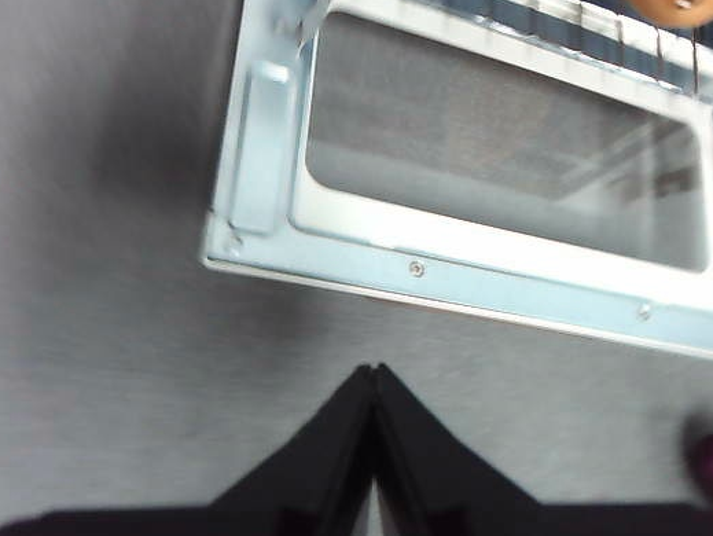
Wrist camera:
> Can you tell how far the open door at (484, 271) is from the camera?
10.7 in
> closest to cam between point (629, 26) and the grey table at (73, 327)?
The grey table at (73, 327)
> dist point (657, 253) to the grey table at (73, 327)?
12.7 in
